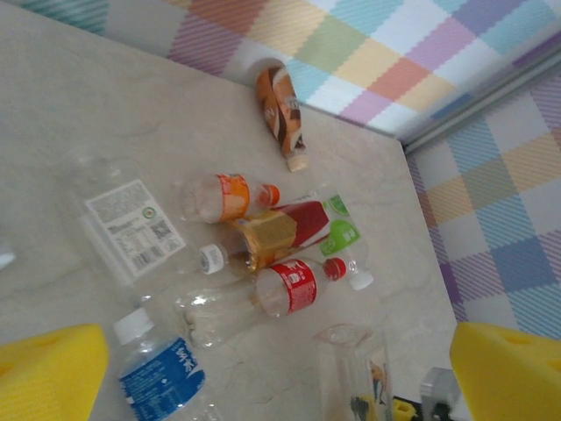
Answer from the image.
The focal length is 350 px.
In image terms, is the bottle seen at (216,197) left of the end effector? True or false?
True
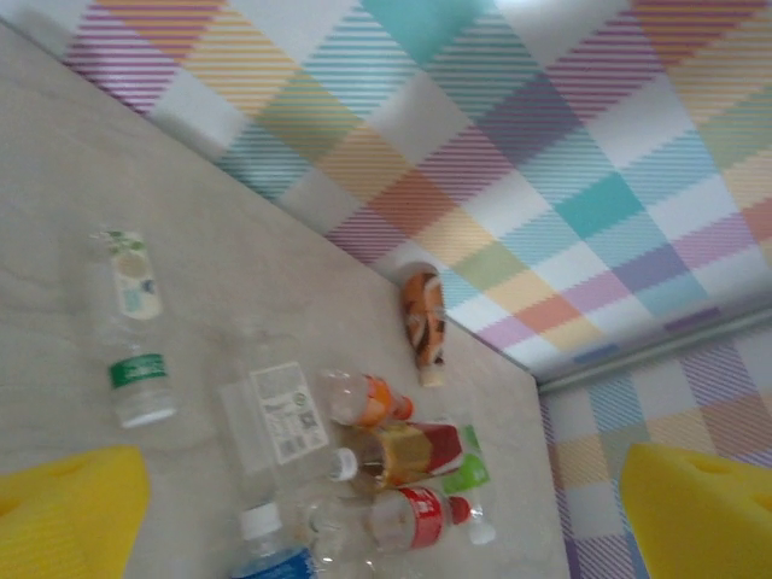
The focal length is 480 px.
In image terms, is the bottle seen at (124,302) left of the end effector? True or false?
True
